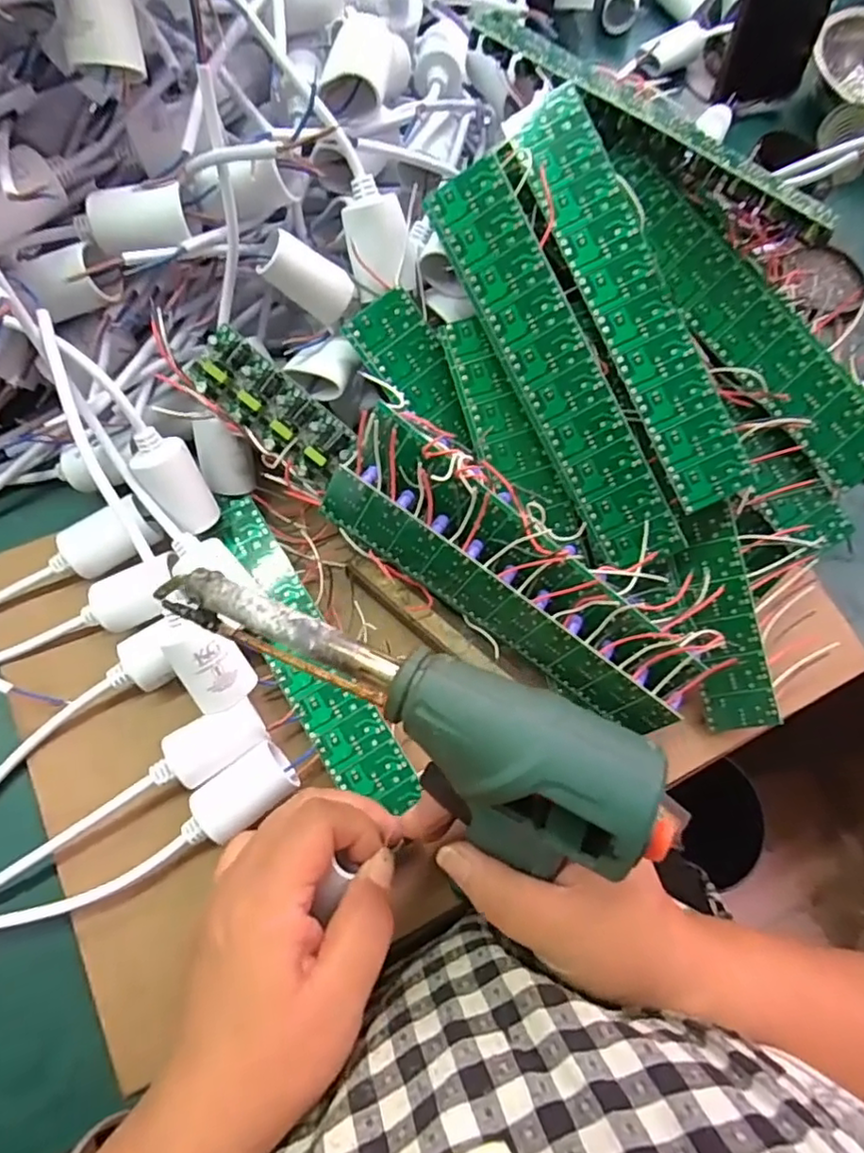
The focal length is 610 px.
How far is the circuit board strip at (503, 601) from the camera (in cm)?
30.5
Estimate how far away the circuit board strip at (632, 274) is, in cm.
28.5
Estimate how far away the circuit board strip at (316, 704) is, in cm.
31.3
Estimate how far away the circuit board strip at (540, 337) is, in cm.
29.2
